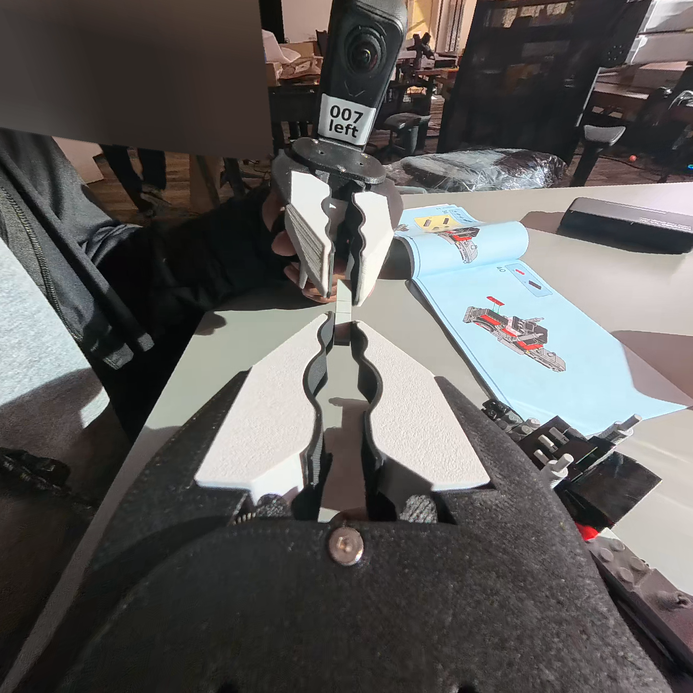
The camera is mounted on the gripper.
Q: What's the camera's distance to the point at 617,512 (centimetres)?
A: Looking through the camera, the point at 617,512 is about 10.9 centimetres away.
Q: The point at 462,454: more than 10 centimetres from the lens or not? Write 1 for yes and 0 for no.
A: 0
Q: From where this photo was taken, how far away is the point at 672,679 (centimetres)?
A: The point at 672,679 is at a depth of 10.5 centimetres.
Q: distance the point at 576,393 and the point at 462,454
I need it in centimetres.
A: Measured in 3D, the distance from the point at 576,393 to the point at 462,454 is 19.3 centimetres.
